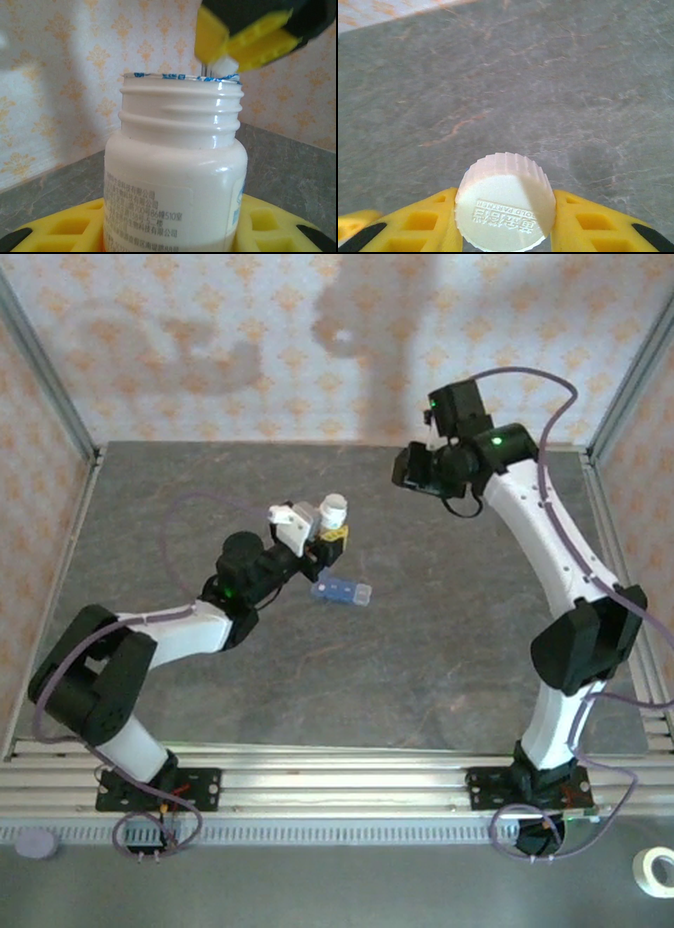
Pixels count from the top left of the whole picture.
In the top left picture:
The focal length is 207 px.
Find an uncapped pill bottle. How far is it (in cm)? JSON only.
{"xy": [176, 173], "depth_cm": 4.7}
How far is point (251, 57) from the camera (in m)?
0.183
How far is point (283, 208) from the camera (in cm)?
35.6
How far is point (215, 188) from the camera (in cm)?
4.9
